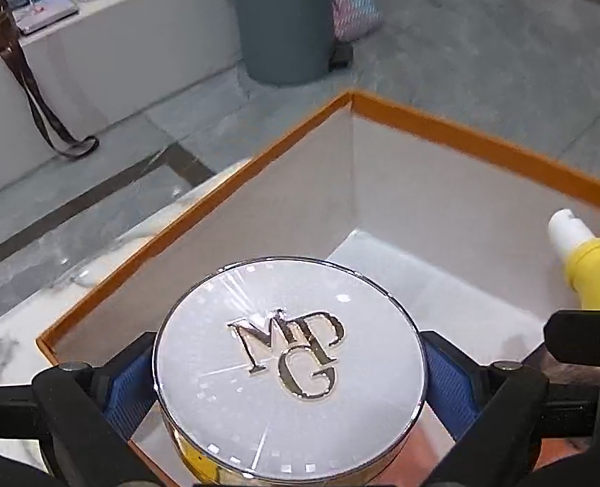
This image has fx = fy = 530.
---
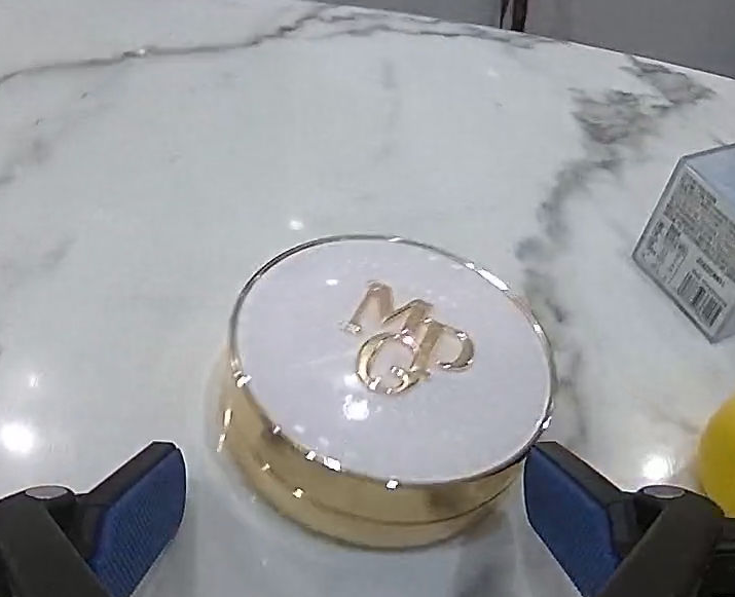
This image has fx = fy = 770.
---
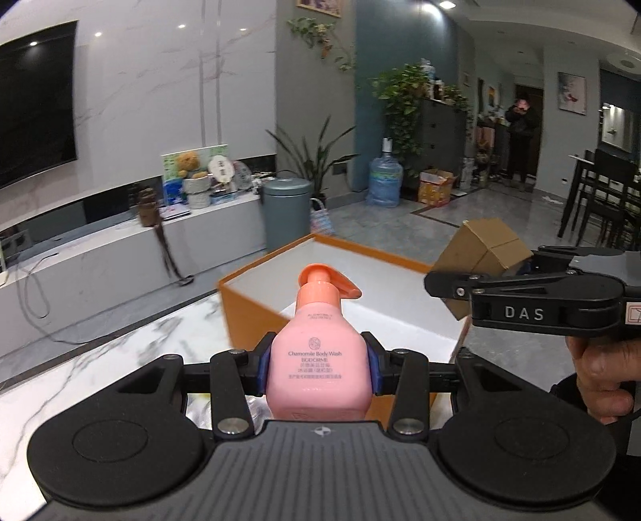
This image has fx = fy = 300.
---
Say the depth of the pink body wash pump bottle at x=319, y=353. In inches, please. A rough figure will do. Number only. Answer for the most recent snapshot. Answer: 4
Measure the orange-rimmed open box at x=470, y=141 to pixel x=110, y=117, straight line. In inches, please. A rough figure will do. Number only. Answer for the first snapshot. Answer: 46
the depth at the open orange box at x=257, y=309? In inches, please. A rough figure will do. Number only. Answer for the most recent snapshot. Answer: 13
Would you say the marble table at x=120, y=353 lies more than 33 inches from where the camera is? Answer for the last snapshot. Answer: no
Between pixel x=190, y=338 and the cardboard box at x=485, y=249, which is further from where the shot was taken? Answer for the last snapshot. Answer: pixel x=190, y=338
